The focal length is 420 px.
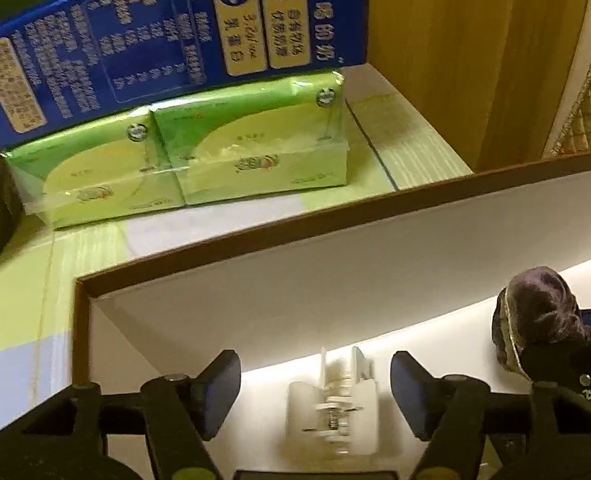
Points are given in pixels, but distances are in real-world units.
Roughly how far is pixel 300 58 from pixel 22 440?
243 mm

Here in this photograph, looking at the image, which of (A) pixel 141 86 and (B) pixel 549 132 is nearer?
(A) pixel 141 86

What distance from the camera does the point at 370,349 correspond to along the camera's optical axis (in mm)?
227

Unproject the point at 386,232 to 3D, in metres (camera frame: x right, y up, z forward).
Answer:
(0.036, 0.003, 0.162)

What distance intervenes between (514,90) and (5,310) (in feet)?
2.43

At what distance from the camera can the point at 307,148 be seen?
280 mm

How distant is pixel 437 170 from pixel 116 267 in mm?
261

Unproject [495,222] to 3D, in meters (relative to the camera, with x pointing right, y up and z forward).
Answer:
(0.092, 0.009, 0.177)

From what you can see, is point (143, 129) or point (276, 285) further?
point (143, 129)

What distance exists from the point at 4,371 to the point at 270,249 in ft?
0.78

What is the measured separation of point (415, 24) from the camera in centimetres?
45.9

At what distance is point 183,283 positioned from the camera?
0.505 feet

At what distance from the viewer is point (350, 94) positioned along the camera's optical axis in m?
0.40

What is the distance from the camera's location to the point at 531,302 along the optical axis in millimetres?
139

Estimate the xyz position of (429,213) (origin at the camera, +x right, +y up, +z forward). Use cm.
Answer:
(5.3, 1.1, 16.1)

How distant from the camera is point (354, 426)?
16.5 centimetres

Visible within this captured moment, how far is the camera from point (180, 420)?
0.08 meters

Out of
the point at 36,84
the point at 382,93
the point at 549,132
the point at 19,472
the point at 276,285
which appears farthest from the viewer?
the point at 549,132

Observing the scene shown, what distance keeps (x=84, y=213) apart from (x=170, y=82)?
131 mm

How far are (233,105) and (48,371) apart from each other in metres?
0.22

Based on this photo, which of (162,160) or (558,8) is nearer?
(162,160)

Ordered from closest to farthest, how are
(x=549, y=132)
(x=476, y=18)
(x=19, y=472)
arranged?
(x=19, y=472)
(x=476, y=18)
(x=549, y=132)

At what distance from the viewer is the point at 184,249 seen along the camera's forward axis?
0.15m
